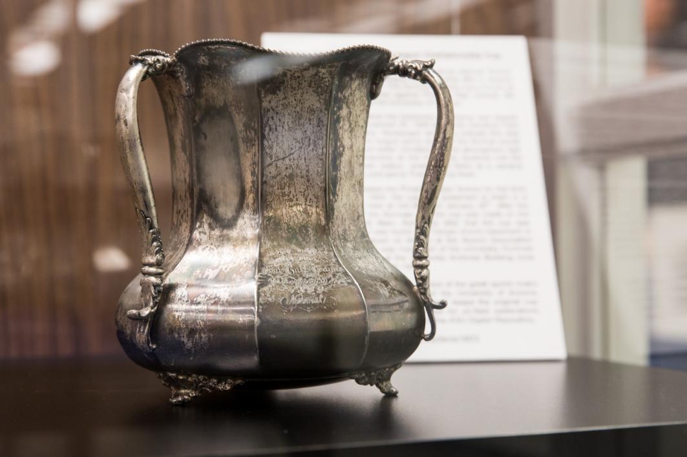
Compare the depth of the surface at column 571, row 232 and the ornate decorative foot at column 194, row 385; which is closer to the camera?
Going with the ornate decorative foot at column 194, row 385.
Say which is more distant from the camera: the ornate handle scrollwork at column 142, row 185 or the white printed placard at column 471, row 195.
The white printed placard is more distant.
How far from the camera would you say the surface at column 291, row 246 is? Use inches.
Around 30.1 in.
